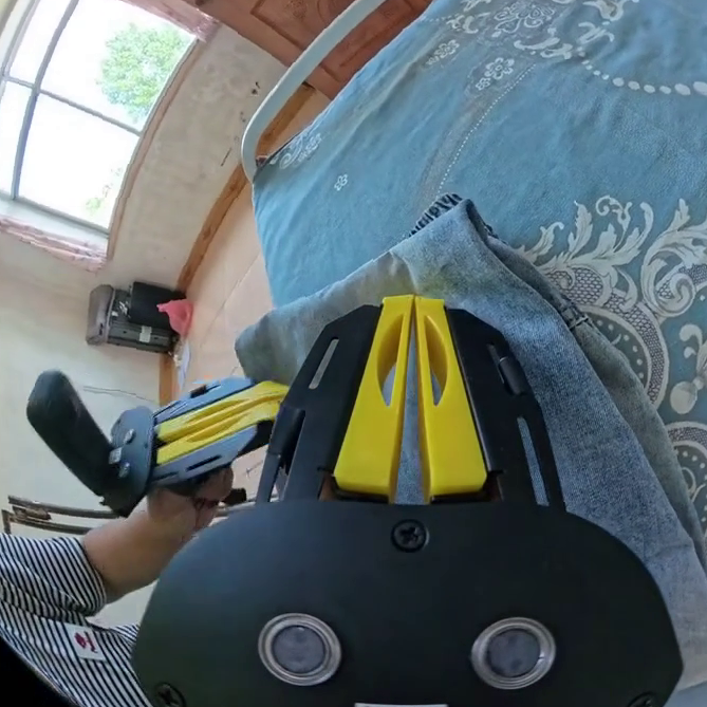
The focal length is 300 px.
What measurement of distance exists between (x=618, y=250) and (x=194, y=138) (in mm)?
3168

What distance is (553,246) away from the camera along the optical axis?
0.602ft

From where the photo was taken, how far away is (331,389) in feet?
0.28

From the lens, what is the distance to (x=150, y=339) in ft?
11.24

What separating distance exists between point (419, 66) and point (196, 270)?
3750mm

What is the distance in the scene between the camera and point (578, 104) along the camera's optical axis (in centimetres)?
15.4

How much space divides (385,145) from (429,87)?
107 millimetres

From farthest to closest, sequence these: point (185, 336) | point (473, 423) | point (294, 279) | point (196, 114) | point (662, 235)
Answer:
1. point (185, 336)
2. point (196, 114)
3. point (294, 279)
4. point (662, 235)
5. point (473, 423)

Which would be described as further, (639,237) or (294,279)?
(294,279)

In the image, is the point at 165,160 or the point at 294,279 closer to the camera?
the point at 294,279

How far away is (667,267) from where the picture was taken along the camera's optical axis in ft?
0.40

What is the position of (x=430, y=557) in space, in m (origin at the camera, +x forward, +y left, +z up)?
(0.046, -0.012, -0.037)

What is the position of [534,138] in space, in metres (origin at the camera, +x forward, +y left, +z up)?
(0.190, -0.161, 0.193)

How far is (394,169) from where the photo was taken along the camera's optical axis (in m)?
0.31

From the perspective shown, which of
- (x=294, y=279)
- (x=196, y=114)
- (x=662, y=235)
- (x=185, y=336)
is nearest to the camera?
(x=662, y=235)

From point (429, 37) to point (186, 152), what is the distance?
2.89 metres

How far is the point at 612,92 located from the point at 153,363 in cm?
434.6

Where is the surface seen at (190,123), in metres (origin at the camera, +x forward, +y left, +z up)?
(1.940, 1.564, 1.922)

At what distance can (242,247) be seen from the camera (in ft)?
7.64

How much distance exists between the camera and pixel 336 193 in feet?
1.25

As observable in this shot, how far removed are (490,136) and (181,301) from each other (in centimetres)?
362.2

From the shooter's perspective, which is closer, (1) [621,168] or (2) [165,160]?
(1) [621,168]

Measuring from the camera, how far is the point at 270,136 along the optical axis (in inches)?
84.24
